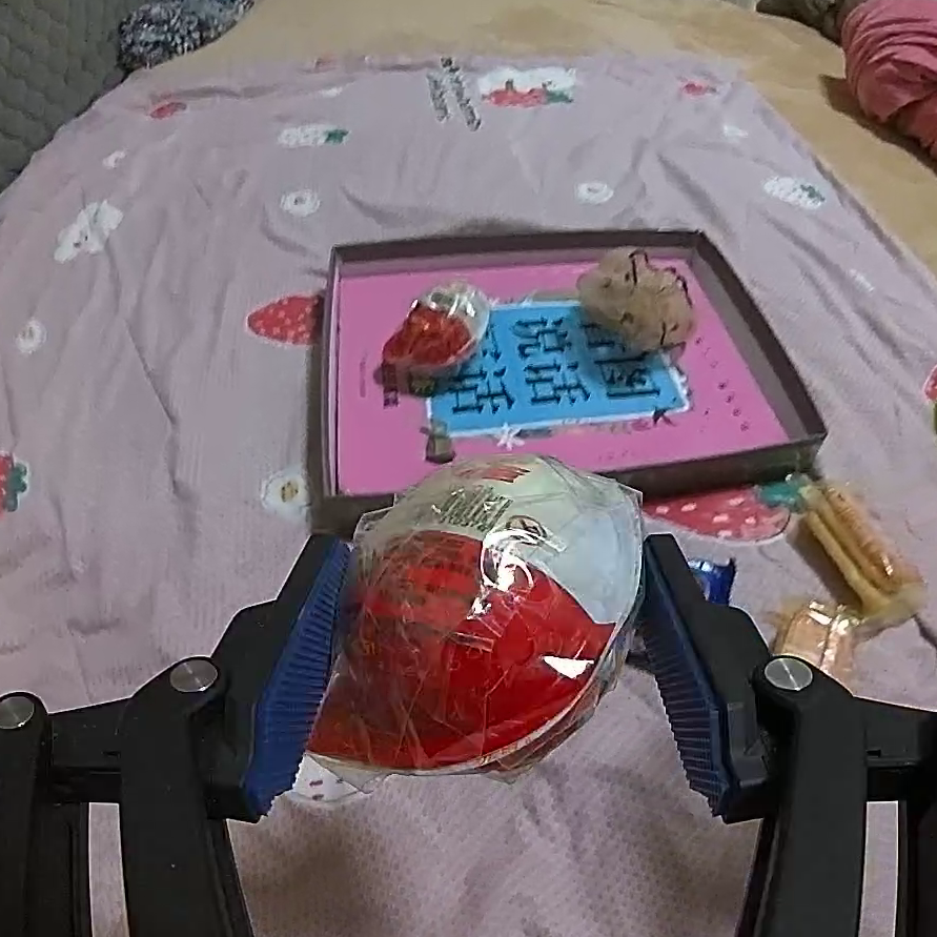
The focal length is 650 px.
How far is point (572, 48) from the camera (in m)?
0.977
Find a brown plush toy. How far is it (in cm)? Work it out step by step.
Location: (639, 297)
Endpoints: (588, 270), (692, 335)
Size in the image = sqrt((692 - 588)^2 + (335 - 270)^2) = 123 px
Real size ≈ 8.6 cm
Distance = focal length * real size / size in the image = 650 * 8.6 / 123 = 45.4 cm
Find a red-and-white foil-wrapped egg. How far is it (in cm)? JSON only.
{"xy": [487, 607], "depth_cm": 9.3}
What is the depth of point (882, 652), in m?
0.286
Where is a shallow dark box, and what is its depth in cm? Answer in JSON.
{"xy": [771, 353], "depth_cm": 43.7}
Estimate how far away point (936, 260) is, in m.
0.594
